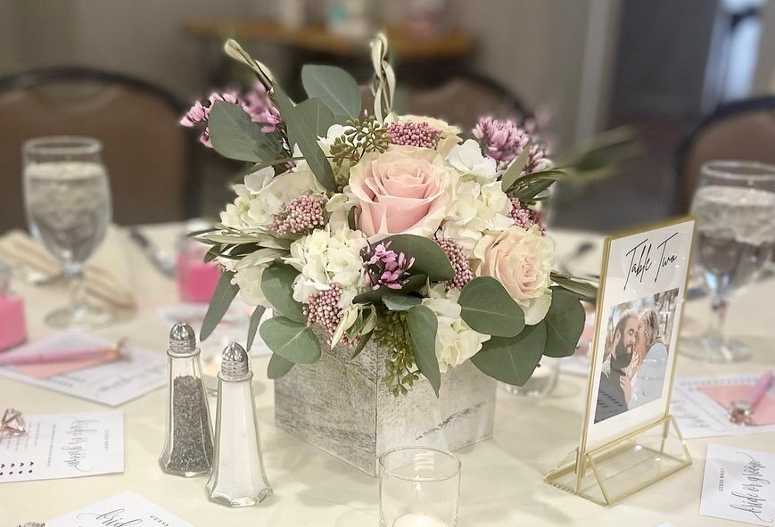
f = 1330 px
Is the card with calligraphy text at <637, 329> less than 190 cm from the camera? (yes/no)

yes

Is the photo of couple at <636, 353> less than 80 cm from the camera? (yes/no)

no

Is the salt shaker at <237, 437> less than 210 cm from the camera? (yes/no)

yes

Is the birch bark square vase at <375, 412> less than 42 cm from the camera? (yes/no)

no

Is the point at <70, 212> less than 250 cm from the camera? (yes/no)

yes

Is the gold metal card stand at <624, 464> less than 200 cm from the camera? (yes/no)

yes

